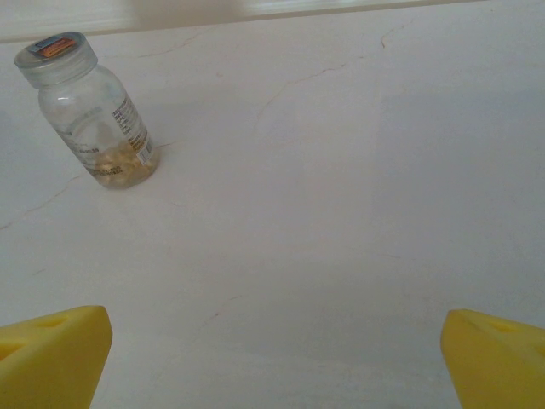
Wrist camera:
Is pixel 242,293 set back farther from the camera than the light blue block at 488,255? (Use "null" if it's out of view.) null
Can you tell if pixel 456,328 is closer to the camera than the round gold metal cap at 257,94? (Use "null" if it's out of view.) null
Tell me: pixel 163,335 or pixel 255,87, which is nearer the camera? Pixel 163,335 is the nearer one.
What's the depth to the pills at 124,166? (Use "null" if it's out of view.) 232 mm from the camera.
